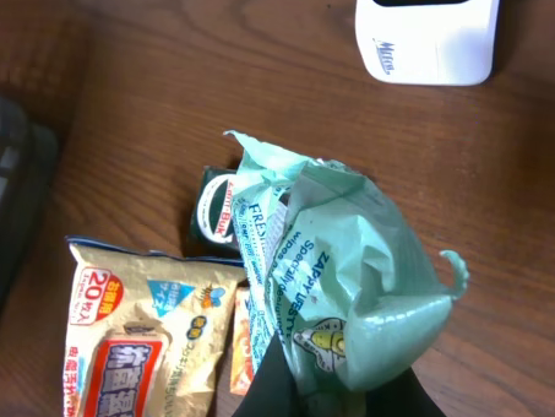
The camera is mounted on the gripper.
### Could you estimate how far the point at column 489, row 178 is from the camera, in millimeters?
254 mm from the camera.

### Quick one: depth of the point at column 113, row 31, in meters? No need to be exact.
I'd estimate 0.48 m.

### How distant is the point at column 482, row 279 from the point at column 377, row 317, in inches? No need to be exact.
Looks like 8 in.

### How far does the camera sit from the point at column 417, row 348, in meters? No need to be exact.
It's roughly 0.07 m from the lens.

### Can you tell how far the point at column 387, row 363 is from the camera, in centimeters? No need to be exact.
About 7 cm.

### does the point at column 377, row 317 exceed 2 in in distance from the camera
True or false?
True.

